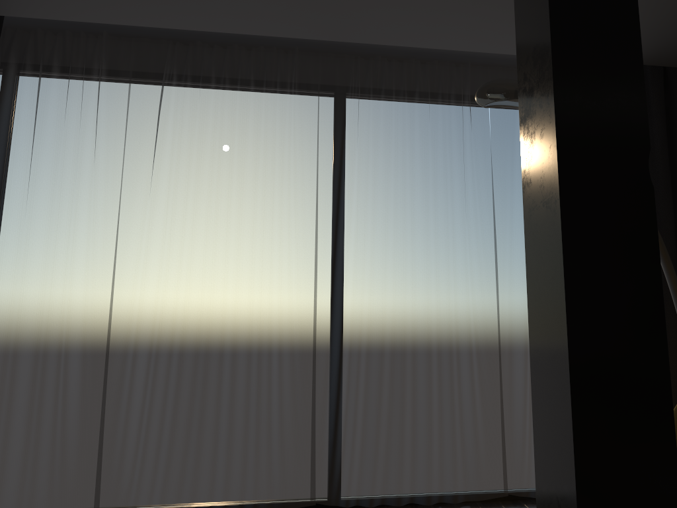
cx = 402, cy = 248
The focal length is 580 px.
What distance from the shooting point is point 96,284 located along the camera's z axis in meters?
3.16

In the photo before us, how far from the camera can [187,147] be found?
342 cm

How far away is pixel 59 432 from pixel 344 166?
210 centimetres

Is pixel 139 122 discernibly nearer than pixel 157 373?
No

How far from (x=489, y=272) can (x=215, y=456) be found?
1.87m

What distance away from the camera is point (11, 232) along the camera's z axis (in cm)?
316

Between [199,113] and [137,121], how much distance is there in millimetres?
351

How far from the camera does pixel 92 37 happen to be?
134 inches

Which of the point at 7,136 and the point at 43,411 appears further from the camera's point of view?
the point at 7,136

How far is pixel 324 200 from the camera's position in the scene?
11.3ft

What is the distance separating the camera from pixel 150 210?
3227mm

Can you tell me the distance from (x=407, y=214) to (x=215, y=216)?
112cm

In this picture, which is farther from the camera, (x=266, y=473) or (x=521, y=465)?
(x=521, y=465)

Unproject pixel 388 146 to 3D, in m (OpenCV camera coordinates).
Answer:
(-0.09, -0.62, 3.55)

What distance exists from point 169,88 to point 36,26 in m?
0.81

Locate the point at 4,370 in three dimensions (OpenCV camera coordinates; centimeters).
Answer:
(-209, 64, 305)

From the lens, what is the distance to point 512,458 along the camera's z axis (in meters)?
3.38

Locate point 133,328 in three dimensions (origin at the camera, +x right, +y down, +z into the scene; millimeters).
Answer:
(-1456, 435, 3153)

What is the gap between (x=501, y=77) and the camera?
12.5 ft

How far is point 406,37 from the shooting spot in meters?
3.11

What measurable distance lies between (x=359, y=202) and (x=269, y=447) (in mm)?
1491
